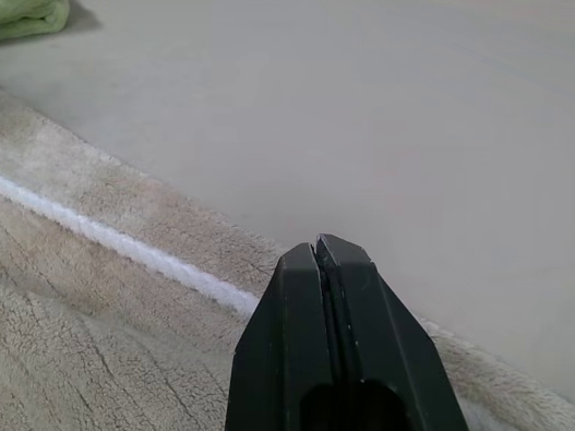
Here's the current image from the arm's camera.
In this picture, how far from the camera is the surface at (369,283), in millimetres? 73 millimetres
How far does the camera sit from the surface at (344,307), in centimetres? 6.9 centimetres
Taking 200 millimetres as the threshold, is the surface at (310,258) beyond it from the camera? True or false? false
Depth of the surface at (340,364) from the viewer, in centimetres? 6.3 centimetres
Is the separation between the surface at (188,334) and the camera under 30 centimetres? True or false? true
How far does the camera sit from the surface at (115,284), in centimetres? 16.1 centimetres
